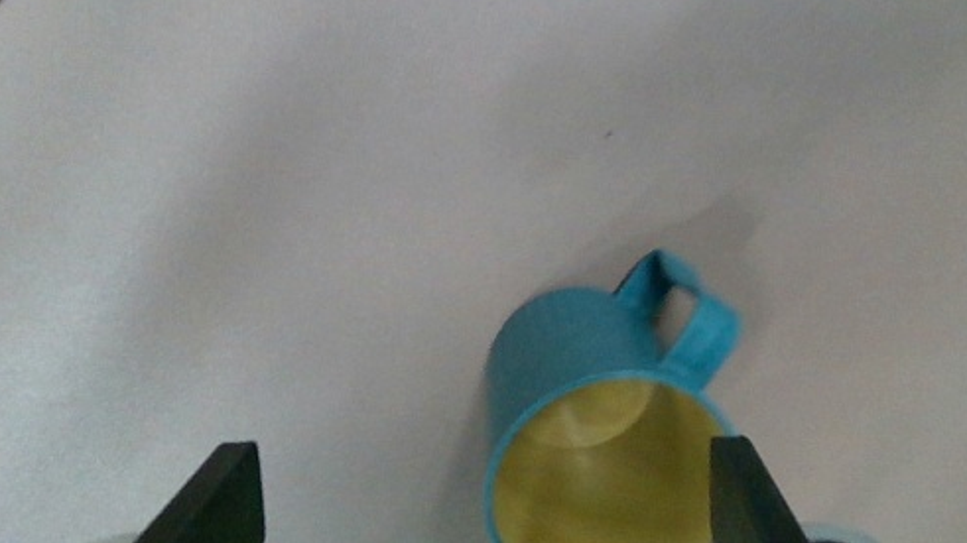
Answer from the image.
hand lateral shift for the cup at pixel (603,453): Right: 0.038m.
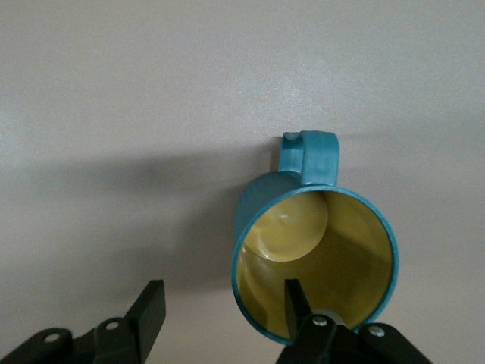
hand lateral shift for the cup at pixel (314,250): Right: 0.065m.
